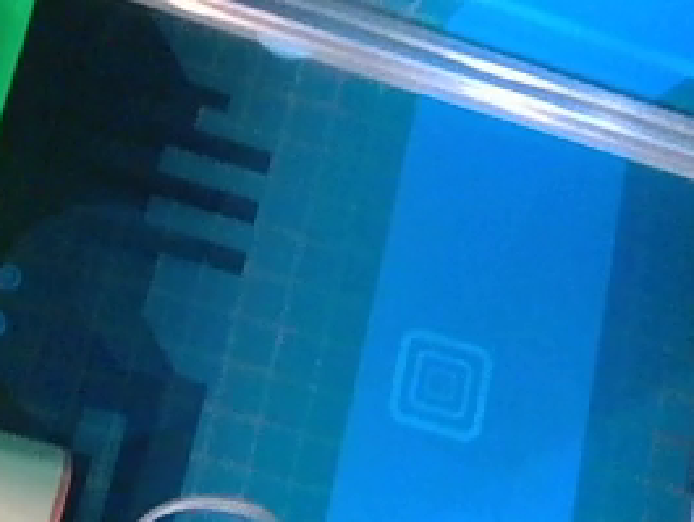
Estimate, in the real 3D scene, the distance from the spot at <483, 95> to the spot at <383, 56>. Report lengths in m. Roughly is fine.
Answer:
around 0.09 m
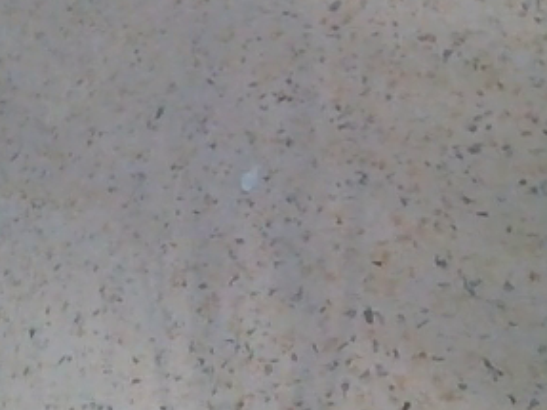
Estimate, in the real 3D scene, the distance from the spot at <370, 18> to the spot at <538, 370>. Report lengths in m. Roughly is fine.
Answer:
around 0.13 m
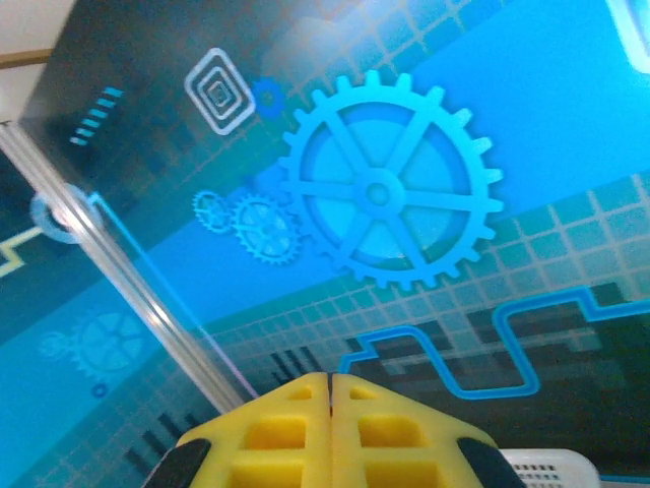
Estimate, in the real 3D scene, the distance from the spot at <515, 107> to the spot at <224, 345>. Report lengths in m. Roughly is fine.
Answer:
around 0.70 m
